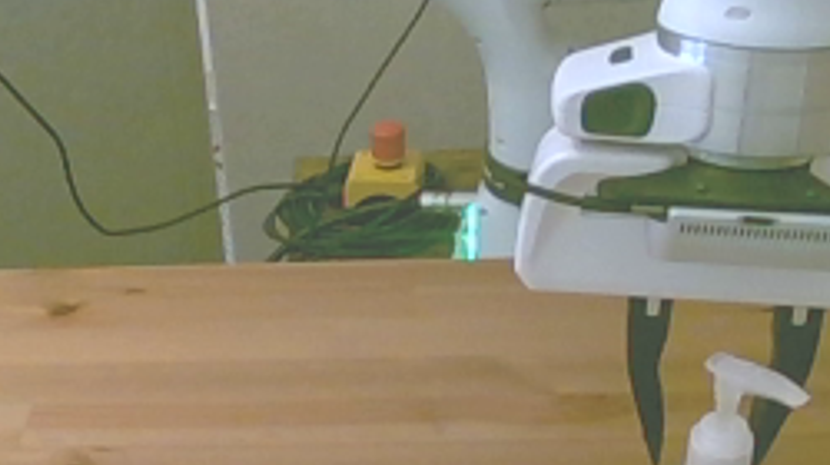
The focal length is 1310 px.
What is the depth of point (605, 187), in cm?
59.1
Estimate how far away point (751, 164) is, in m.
0.562
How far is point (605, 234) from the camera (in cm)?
59.9
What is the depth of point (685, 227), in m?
0.592
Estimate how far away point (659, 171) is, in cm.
57.1
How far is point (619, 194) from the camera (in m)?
0.592
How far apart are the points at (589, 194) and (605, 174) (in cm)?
1.5
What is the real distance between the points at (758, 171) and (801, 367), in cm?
10.8
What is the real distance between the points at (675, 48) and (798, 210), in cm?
9.6
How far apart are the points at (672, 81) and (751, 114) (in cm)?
3.5
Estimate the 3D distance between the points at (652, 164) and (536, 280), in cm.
7.9
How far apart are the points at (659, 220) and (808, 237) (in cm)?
6.6
